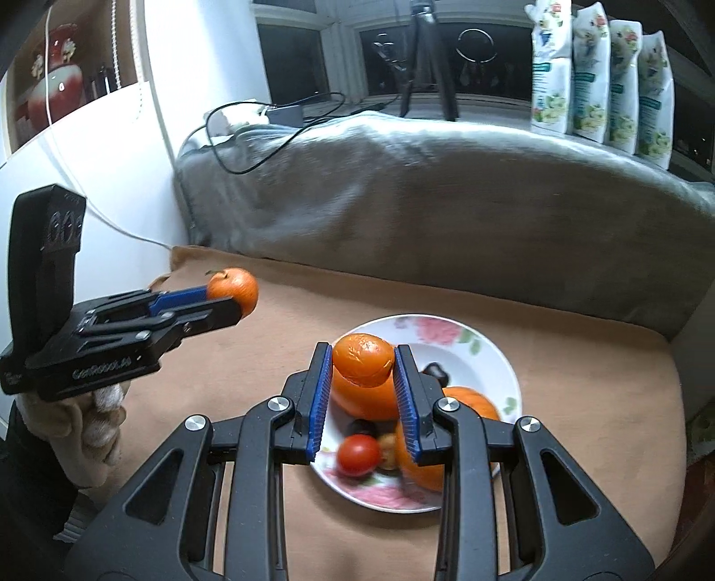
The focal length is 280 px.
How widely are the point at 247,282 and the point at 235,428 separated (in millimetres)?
118

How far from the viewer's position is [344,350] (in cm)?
11.7

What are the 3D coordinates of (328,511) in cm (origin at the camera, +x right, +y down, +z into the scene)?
(-2.4, 17.4, 15.4)

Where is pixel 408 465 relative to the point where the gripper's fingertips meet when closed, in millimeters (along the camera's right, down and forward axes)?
(28, 74, 8)

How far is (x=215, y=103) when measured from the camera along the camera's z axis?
43.5 cm

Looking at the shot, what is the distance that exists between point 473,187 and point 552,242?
0.09 meters

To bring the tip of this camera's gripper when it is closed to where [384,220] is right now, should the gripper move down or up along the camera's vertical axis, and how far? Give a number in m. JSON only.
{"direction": "up", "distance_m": 0.098}

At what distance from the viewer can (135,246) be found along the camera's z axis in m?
0.38

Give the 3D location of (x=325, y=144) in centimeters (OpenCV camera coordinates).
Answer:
(-3.6, -14.4, 26.2)

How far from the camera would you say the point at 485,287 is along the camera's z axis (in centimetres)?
27.7

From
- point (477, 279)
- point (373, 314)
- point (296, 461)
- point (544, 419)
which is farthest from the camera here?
point (373, 314)

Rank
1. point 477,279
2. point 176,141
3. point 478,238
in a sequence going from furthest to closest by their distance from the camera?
1. point 176,141
2. point 477,279
3. point 478,238

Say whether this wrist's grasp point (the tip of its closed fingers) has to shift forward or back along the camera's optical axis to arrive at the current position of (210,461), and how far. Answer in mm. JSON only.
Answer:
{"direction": "back", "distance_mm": 70}

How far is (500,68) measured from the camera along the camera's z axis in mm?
623

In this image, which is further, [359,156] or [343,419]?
[359,156]

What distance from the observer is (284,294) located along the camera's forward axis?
36.1 centimetres

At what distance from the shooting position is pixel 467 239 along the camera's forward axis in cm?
25.1

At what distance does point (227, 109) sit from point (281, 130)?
10.8cm

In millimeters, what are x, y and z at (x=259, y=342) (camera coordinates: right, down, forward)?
(-118, 71, 303)

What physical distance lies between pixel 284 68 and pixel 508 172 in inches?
32.27

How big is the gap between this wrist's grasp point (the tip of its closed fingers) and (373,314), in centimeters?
17.9

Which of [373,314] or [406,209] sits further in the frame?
[373,314]

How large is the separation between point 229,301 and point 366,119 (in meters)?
0.21

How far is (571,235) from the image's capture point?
197 millimetres

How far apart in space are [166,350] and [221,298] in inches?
2.07

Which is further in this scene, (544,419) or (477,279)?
(477,279)

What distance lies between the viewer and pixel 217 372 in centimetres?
27.5
